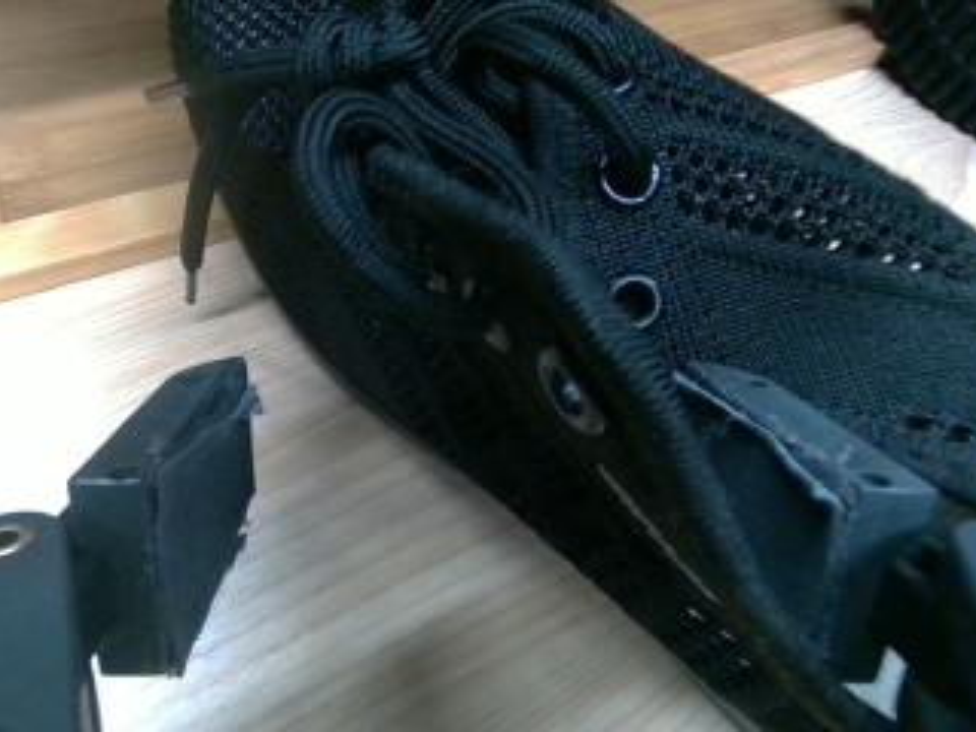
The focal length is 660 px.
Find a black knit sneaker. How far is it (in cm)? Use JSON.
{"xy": [754, 306], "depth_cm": 13.6}
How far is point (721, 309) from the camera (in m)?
0.13
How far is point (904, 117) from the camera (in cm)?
28.2
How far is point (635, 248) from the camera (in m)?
0.13
